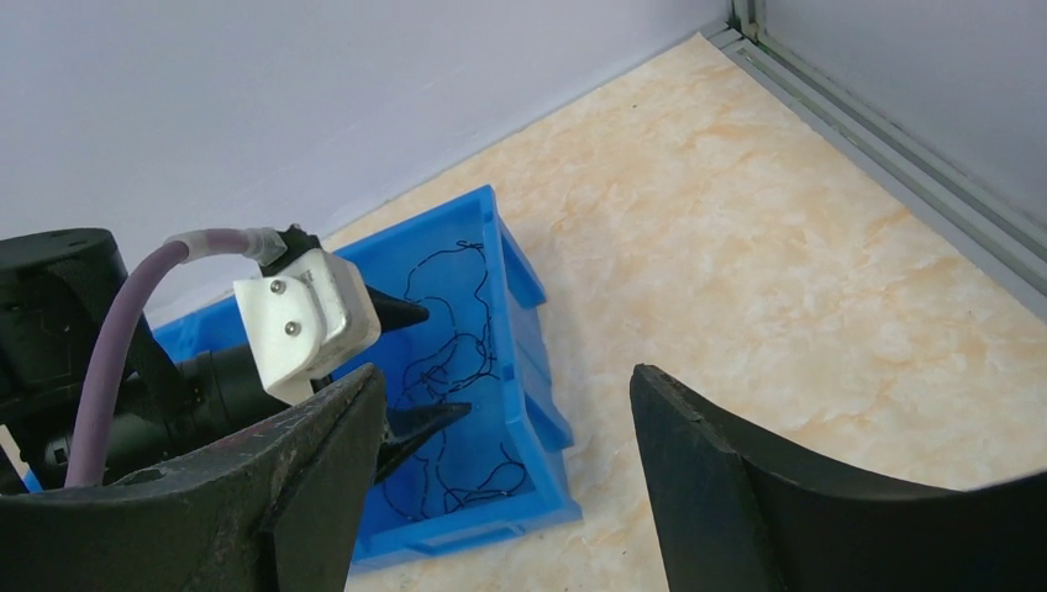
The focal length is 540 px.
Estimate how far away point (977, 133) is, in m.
0.398
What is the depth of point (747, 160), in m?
0.477
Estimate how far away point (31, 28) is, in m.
0.480
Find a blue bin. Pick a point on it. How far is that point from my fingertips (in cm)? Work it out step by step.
Where the fingertips would meet: at (509, 373), depth ≈ 14.9 cm
Blue bin: at (478, 490), depth ≈ 39.8 cm
Forward = object depth - fingertip depth = 39.8 - 14.9 = 24.9 cm
Right of the fingertips ≈ -3.0 cm
Down from the fingertips ≈ 12.2 cm
Straight-line distance = √(forward² + right² + down²) = √(24.9² + (-3.0)² + 12.2²) = 27.9 cm
